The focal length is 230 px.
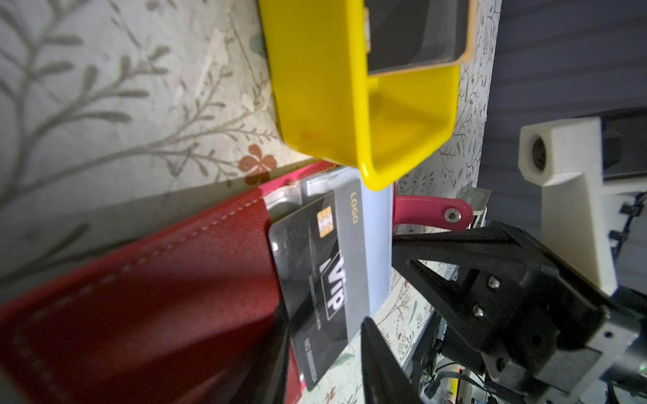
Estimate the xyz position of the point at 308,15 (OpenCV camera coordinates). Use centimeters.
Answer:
(-0.4, -4.3, 5.6)

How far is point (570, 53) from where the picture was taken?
1.350 feet

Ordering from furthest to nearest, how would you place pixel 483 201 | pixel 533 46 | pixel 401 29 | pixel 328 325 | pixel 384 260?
pixel 533 46, pixel 483 201, pixel 384 260, pixel 328 325, pixel 401 29

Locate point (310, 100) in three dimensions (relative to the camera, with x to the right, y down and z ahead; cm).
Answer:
(-0.4, -2.7, 6.4)

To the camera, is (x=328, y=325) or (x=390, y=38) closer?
(x=390, y=38)

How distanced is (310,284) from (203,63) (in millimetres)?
80

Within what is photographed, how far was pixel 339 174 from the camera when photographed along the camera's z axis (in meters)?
0.100

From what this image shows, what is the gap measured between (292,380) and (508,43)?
0.651m

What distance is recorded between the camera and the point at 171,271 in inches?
2.25

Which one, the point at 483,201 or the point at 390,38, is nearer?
the point at 390,38

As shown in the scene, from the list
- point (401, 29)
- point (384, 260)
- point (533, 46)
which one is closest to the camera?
point (401, 29)

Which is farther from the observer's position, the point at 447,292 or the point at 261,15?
the point at 447,292

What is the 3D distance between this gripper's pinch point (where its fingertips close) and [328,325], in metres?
0.017

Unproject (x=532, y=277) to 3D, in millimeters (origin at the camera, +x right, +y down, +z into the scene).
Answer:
(115, 39, 125)

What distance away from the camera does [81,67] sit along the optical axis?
0.046m

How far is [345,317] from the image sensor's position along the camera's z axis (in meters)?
0.120

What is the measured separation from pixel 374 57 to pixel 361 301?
113mm

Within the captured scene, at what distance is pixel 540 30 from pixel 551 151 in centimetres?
50.8

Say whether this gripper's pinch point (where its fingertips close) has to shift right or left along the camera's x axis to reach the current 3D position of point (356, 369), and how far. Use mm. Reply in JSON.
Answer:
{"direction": "right", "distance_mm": 25}

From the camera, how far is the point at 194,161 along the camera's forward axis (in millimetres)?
64

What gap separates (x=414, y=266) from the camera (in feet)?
0.545

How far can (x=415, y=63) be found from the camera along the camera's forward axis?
72 mm

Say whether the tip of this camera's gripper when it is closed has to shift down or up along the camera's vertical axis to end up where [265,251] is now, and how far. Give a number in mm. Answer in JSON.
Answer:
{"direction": "up", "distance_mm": 35}

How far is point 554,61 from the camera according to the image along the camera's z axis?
16.76 inches

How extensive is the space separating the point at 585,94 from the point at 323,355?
0.615m

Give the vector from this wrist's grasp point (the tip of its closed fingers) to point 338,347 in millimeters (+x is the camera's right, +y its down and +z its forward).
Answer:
(9, 21, 26)

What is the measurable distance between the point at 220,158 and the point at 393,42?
2.48 inches
